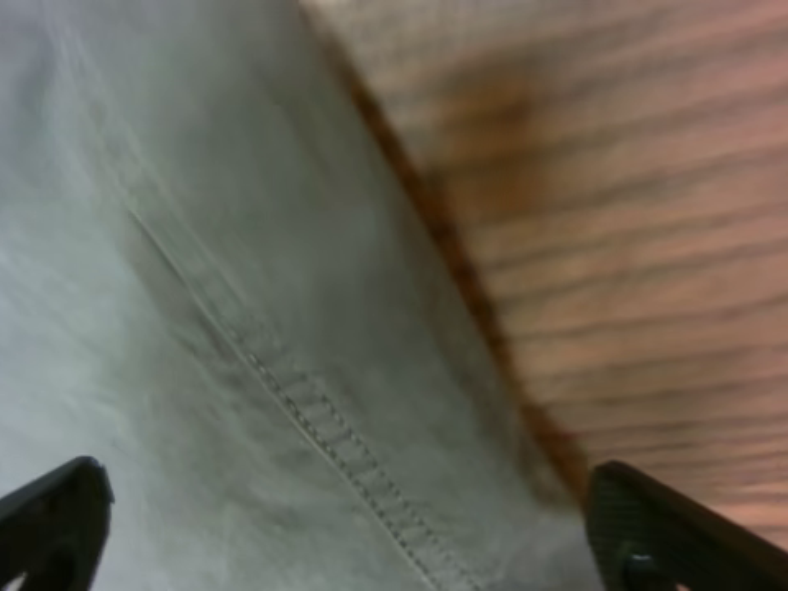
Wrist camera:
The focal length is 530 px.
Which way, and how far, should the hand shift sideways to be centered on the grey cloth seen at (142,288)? My estimate is 1.9 inches to the left.
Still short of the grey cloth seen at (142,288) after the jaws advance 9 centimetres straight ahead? No.
